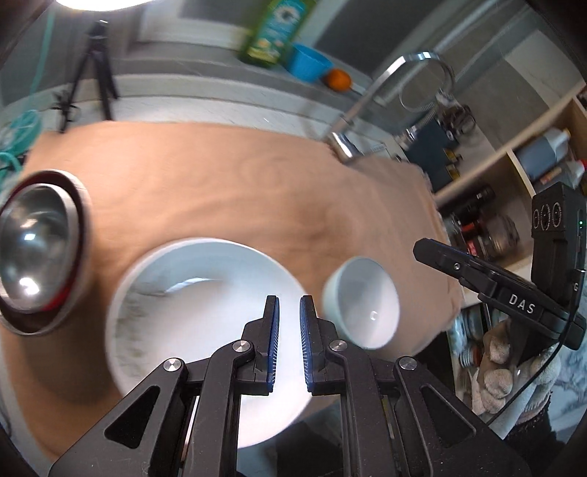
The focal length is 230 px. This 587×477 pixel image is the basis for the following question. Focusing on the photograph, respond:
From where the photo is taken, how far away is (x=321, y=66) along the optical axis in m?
0.392

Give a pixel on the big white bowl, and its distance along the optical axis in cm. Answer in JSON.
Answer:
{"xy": [206, 316], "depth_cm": 20.0}

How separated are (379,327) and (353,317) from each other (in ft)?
0.118

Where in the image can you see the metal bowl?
(33, 250)

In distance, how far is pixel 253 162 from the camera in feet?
1.037

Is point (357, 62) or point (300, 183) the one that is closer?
point (300, 183)

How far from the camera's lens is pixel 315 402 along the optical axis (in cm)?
22.0

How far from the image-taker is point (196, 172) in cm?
26.4

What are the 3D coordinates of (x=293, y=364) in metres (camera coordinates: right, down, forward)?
(0.004, 0.118, 0.197)

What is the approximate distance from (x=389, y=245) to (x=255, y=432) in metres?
0.370

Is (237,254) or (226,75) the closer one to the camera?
(237,254)

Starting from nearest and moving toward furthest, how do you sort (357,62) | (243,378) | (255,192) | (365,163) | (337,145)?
(243,378), (255,192), (337,145), (365,163), (357,62)

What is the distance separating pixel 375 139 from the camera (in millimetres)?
656

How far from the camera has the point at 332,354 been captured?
0.071 m

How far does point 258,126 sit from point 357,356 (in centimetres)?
45.3

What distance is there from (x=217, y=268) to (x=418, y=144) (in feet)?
2.394

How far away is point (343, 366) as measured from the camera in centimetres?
6.7

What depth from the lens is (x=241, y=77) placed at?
369mm

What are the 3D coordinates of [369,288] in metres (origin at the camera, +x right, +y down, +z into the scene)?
(0.105, 0.059, 0.280)
